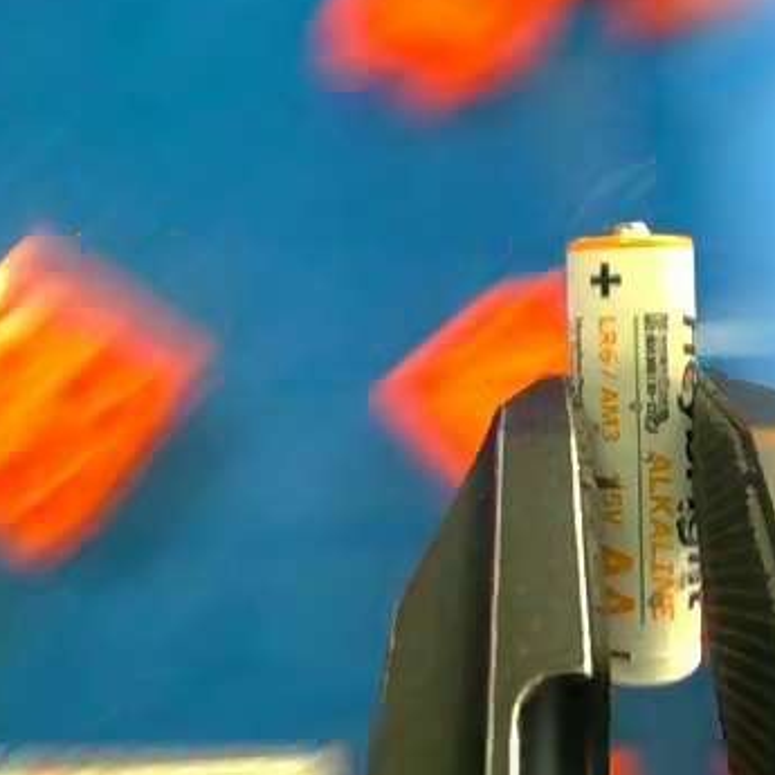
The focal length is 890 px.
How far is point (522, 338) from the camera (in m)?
0.158
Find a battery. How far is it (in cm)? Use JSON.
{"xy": [630, 277], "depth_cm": 9.3}
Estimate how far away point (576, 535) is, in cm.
6.7
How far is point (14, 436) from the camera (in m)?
0.131
